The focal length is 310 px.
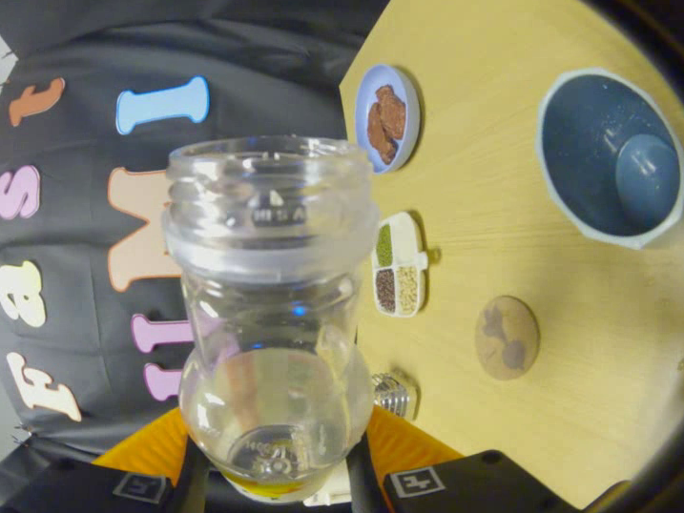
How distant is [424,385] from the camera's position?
0.384 meters

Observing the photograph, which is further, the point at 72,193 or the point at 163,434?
the point at 72,193

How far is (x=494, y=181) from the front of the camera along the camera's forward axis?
0.279 metres

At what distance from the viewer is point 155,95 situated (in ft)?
2.220

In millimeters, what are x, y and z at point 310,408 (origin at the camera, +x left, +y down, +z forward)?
(8, 52, 83)

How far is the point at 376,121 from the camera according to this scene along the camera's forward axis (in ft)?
1.542

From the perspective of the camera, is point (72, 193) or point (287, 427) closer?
point (287, 427)

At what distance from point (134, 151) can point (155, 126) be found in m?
0.100

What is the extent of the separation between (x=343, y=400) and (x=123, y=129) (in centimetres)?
96.9

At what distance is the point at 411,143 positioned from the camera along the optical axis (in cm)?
39.5

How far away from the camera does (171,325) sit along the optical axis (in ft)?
2.349

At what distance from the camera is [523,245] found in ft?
0.821

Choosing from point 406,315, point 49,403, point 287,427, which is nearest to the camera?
point 287,427

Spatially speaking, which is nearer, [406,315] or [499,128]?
[499,128]

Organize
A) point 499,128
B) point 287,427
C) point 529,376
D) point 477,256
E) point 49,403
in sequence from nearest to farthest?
point 287,427 < point 529,376 < point 499,128 < point 477,256 < point 49,403

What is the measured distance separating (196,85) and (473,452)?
42.34 inches

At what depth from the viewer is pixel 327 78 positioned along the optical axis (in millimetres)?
747

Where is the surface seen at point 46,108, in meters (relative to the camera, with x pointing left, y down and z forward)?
(0.973, -0.649, 0.585)

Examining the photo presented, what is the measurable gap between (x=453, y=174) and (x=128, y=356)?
917 millimetres

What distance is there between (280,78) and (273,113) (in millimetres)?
137

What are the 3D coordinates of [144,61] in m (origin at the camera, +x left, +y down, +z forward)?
(0.566, -0.739, 0.650)

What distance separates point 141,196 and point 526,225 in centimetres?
82.6

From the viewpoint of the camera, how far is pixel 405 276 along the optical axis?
1.373 feet
